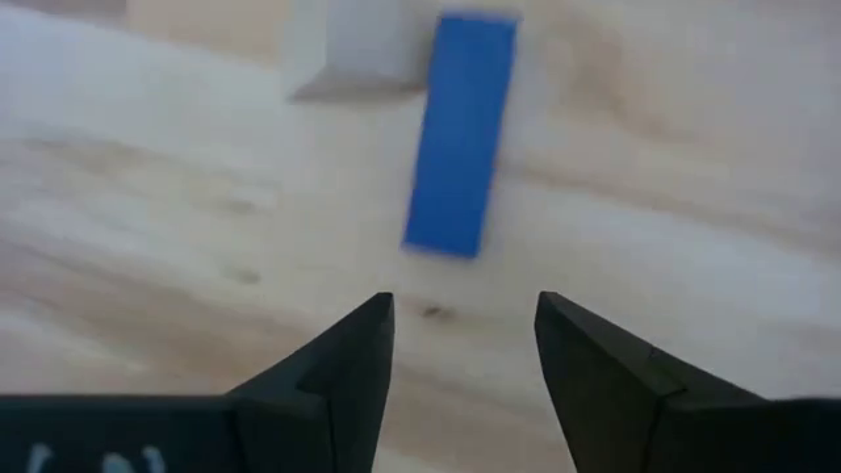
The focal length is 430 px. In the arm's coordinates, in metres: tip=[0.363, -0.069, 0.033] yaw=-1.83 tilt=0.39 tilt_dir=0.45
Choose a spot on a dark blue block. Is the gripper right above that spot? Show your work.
Dark blue block: at (489, 37)
Spot straight below the gripper: (488, 285)
Gap right in the picture ≈ 0.001 m
Gap up in the picture ≈ 0.078 m
Picture right, in the arm's axes = (cos(yaw), sin(yaw)) = (cos(-1.83), sin(-1.83)) = (-0.256, -0.967)
Picture up, in the arm's axes = (-sin(yaw), cos(yaw)) = (0.967, -0.256)
Move = gap right * picture right + gap up * picture up = 0.001 * (-0.256, -0.967) + 0.078 * (0.967, -0.256) = (0.075, -0.021) m
New position = tip + move = (0.363, -0.069) + (0.075, -0.021) = (0.438, -0.090) m
Length of the move = sqrt(0.075^2 + (-0.021)^2) = 0.078 m
Lined up (within 0.02 m)? 0.078 >= 0.02, so no
